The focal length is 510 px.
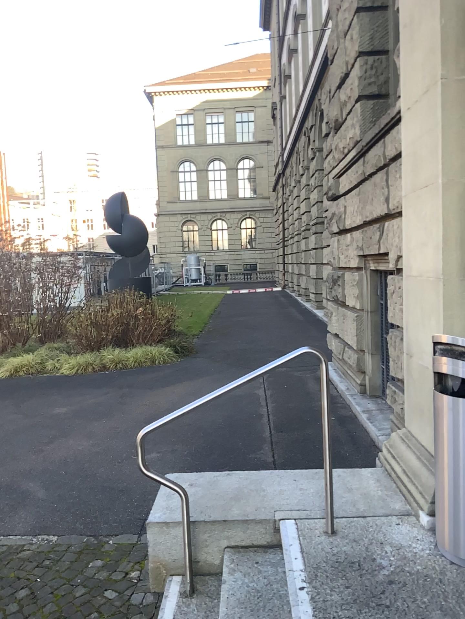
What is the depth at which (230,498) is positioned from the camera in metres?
3.00

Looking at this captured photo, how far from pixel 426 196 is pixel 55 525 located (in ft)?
10.7

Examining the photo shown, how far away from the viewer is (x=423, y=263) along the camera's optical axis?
2904mm

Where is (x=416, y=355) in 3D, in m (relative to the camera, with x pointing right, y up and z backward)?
(1.08, -0.31, -3.00)

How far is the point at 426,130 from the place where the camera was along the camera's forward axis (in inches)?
108

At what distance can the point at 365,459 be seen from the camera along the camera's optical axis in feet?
14.9

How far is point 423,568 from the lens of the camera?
2.27 m

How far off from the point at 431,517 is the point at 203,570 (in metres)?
1.24

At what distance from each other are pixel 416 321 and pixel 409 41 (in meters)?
1.72

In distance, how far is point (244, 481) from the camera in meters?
3.20

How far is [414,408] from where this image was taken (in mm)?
3035

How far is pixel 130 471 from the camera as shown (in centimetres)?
450

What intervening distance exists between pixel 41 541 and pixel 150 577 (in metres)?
0.94

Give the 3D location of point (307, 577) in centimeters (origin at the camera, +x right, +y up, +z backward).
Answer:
(34, -123, -230)

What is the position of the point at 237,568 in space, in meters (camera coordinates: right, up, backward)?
(0.03, -1.34, -2.59)

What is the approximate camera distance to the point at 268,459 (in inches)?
182

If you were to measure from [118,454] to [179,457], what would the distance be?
22.7 inches
